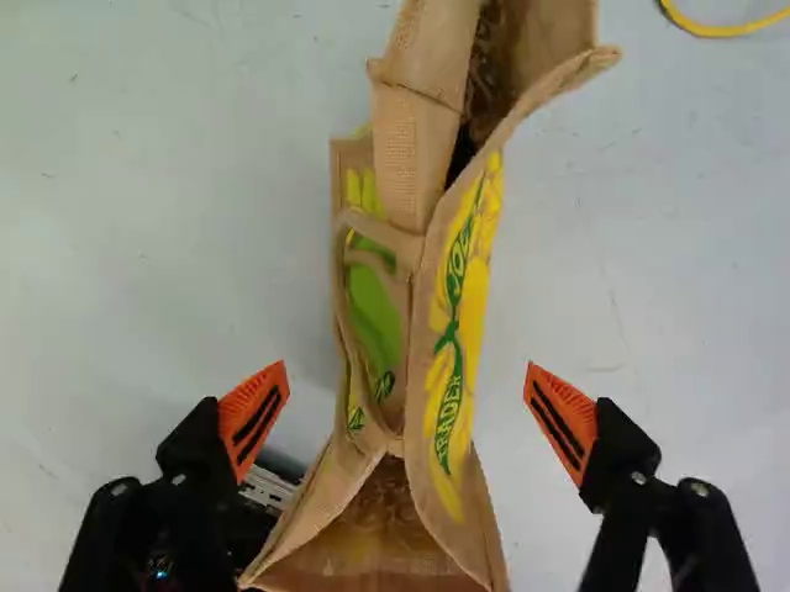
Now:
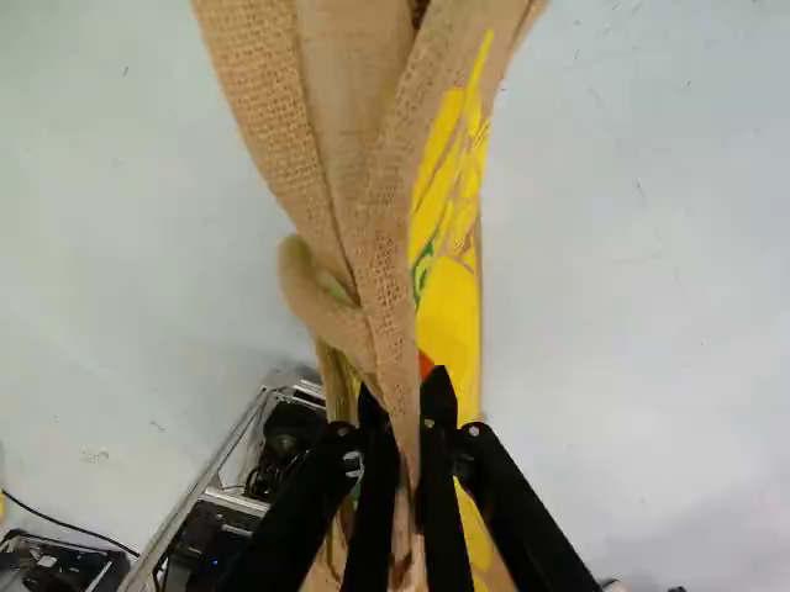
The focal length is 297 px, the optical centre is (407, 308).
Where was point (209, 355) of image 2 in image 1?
[115, 404]
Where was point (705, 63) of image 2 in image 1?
[694, 198]
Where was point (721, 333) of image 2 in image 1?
[673, 452]
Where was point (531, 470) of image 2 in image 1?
hidden
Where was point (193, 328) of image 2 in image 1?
[100, 371]
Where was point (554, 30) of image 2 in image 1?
[552, 139]
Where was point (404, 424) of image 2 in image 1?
moved
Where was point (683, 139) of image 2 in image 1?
[661, 267]
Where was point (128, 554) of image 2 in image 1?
out of view
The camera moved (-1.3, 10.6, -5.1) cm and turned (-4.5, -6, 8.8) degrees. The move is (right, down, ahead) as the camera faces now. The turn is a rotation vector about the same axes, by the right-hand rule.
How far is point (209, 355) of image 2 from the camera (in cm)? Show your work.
Same point in image 1: (115, 404)
Lens distortion: too large to triangulate
Depth ≈ 66.7 cm
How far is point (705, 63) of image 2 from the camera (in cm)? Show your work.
Same point in image 1: (694, 198)
Lens distortion: too large to triangulate
Depth ≈ 41.0 cm
